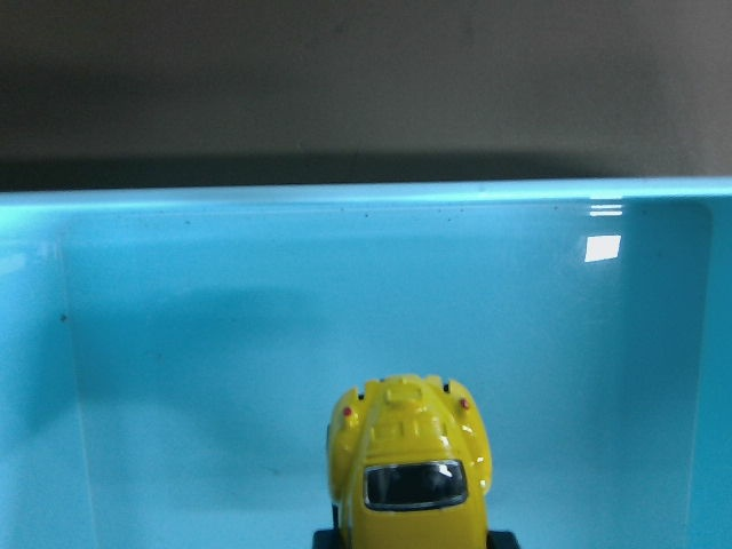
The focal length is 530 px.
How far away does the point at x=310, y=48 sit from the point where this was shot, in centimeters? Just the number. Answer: 23
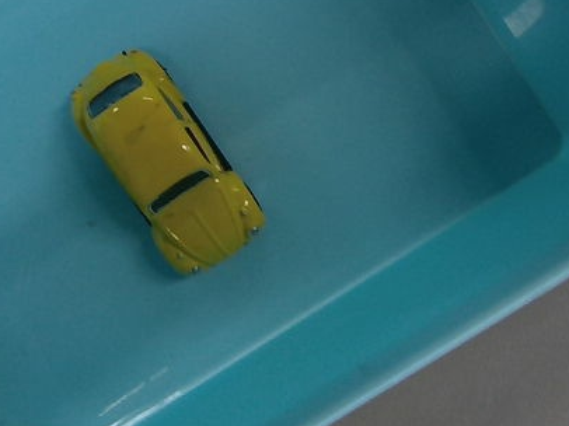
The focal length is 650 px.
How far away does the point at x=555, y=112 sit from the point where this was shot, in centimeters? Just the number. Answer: 31
